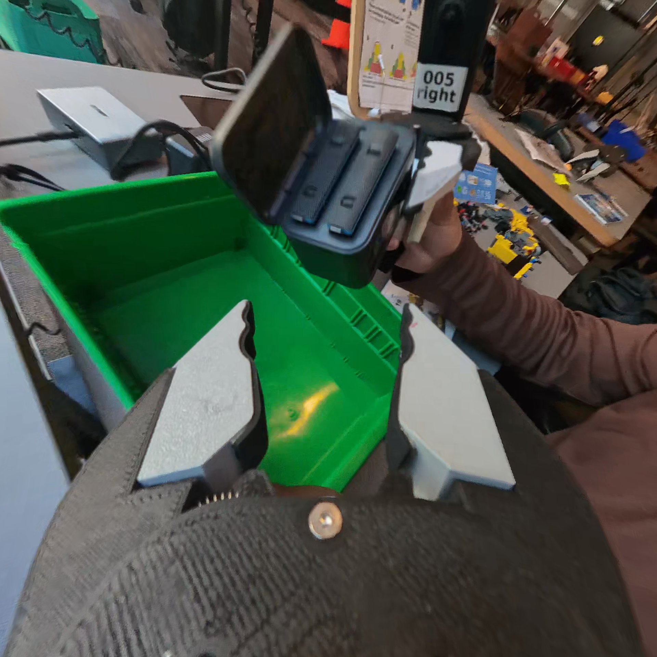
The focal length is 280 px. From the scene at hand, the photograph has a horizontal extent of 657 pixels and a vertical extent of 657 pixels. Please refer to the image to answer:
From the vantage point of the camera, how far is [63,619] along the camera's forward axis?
4.2 centimetres

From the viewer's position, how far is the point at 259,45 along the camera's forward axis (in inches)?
64.77

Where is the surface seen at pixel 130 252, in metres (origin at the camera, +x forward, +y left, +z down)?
(0.258, 0.185, -0.071)

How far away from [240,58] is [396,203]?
2.941 metres

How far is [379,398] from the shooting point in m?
0.323

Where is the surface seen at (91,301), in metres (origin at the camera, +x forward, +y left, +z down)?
(0.259, 0.223, -0.025)

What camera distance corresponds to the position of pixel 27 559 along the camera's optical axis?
0.409 ft

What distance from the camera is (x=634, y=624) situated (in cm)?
4.2

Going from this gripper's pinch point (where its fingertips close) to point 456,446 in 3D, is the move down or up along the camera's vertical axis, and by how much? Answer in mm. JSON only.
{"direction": "down", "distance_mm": 43}

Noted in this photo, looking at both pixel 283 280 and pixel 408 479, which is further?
pixel 283 280

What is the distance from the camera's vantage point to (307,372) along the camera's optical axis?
12.16 inches

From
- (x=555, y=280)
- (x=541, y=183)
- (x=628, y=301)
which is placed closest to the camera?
(x=555, y=280)

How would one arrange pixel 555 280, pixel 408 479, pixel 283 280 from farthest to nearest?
1. pixel 555 280
2. pixel 283 280
3. pixel 408 479

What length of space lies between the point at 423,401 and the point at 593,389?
0.429 meters

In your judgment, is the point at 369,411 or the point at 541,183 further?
the point at 541,183

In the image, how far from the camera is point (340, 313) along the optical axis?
0.306 m

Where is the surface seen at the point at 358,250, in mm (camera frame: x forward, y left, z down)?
(128, -14, -36)

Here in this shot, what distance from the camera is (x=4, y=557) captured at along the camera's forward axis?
0.403 ft

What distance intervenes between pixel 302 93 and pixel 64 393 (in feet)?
0.763

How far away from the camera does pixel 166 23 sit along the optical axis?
1.656 m

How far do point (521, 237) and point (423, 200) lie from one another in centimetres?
75.2

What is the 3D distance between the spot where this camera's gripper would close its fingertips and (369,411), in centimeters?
19.6

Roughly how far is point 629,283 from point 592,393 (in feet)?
3.932

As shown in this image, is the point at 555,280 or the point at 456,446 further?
the point at 555,280

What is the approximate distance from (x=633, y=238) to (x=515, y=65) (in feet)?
11.242

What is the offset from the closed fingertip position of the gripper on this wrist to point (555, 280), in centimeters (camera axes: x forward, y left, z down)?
(54.1, -57.1, -10.5)

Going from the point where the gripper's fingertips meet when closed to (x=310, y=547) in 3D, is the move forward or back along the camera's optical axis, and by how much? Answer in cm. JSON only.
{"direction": "back", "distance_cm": 10.6}
